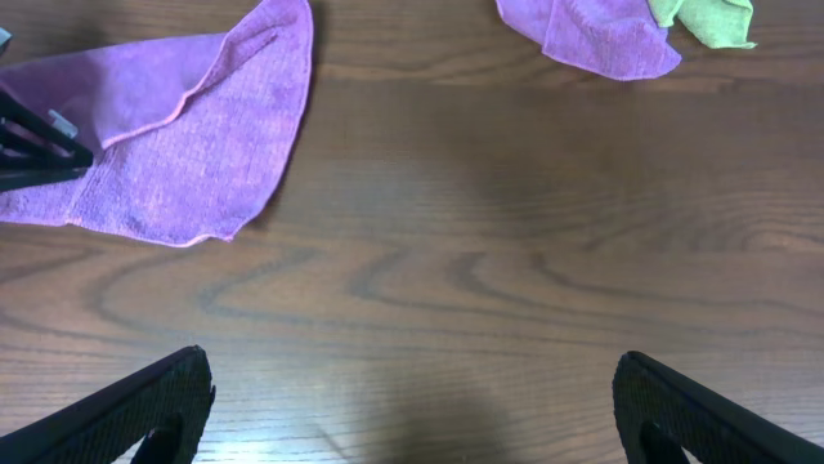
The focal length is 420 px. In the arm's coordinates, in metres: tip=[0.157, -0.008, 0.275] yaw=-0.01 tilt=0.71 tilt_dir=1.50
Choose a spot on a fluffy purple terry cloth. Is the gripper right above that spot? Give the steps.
Fluffy purple terry cloth: pixel (184, 105)
Spot straight below the gripper: (391, 357)
Offset right in the image: about -0.209 m
Offset up in the image: about 0.238 m
Image right, in the arm's axes = (cos(yaw), sin(yaw)) = (cos(-0.01), sin(-0.01)) = (1.000, -0.010)
Image up, in the arm's axes = (-sin(yaw), cos(yaw)) = (0.010, 1.000)
Move = offset right * image right + offset up * image up = -0.209 * (1.000, -0.010) + 0.238 * (0.010, 1.000) = (-0.207, 0.240) m
Target = tip + move = (0.157, -0.008) + (-0.207, 0.240) = (-0.050, 0.232) m
Length of the move = sqrt((-0.207)^2 + 0.240^2) = 0.317 m
Lined up (within 0.02 m)? 0.317 >= 0.02, so no
